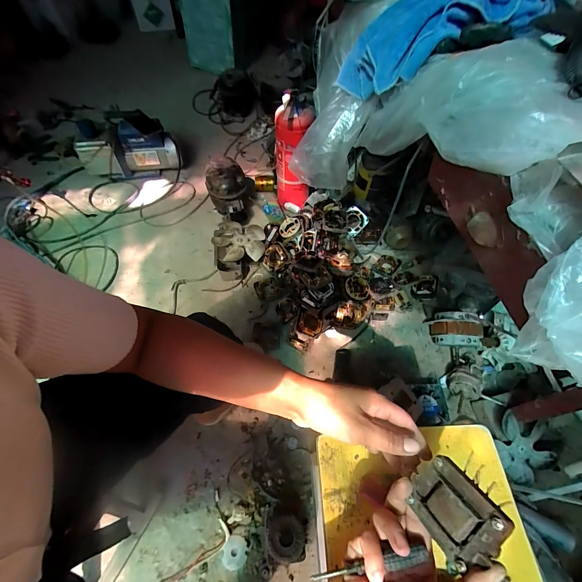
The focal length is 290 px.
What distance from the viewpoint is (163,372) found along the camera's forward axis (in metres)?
0.338

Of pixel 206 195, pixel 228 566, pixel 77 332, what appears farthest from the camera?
pixel 206 195

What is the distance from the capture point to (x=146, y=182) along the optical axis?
121.6 centimetres

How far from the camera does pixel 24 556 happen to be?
0.761 feet

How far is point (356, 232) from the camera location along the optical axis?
3.348ft

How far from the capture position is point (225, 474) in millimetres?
733

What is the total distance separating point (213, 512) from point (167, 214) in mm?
1008

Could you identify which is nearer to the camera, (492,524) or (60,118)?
(492,524)

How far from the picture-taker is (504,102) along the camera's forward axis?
1.044 feet

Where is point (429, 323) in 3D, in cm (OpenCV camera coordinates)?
(44.5, 10.3, 94.2)

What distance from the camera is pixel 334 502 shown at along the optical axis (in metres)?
0.358

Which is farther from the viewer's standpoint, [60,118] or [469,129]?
[60,118]

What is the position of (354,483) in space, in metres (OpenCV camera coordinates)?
(0.079, 0.242, 0.368)

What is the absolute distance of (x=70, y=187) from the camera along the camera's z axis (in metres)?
1.197

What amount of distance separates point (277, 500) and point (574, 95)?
2.879 ft

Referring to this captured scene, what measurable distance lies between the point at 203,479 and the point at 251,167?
1184mm

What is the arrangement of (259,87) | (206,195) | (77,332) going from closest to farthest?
1. (77,332)
2. (206,195)
3. (259,87)

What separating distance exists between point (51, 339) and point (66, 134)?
4.851ft

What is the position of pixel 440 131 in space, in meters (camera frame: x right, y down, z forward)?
(0.195, -0.208, 0.384)

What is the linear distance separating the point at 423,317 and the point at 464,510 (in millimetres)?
791

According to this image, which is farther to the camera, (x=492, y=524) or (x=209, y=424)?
(x=209, y=424)

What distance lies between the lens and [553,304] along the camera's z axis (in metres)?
0.251

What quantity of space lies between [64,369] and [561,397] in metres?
0.889
